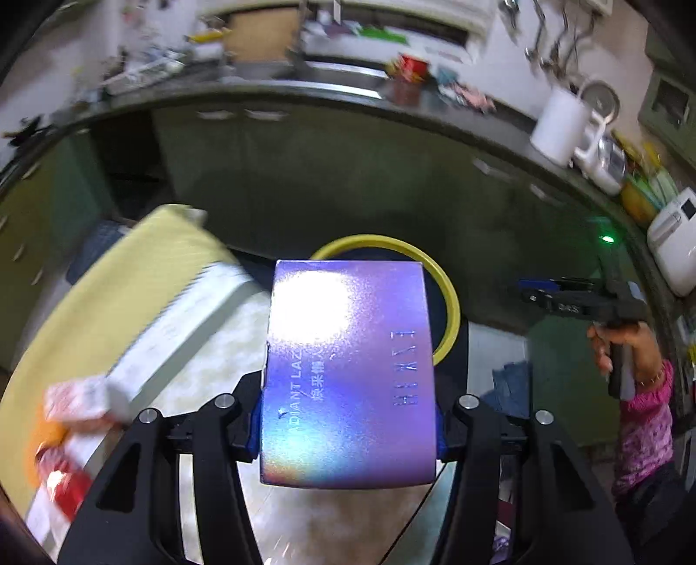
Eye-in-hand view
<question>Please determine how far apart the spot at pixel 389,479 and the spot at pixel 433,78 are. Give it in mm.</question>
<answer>In the real scene, the spot at pixel 389,479 and the spot at pixel 433,78 are separated by 1195 millimeters, point to point.</answer>
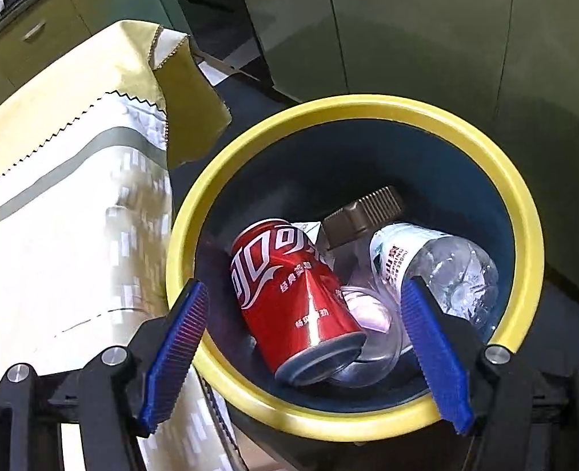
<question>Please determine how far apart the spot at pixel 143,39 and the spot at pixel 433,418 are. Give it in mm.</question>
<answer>In the real scene, the spot at pixel 143,39 and the spot at pixel 433,418 are separated by 435 millimeters, point to point.</answer>
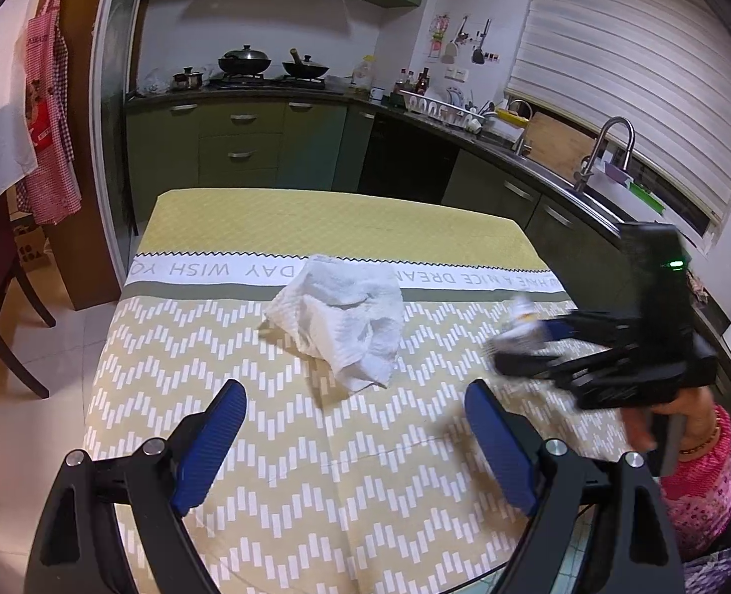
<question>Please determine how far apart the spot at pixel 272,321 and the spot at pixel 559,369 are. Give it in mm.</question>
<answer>In the real scene, the spot at pixel 272,321 and the spot at pixel 559,369 are separated by 213 millimeters, point to point.</answer>
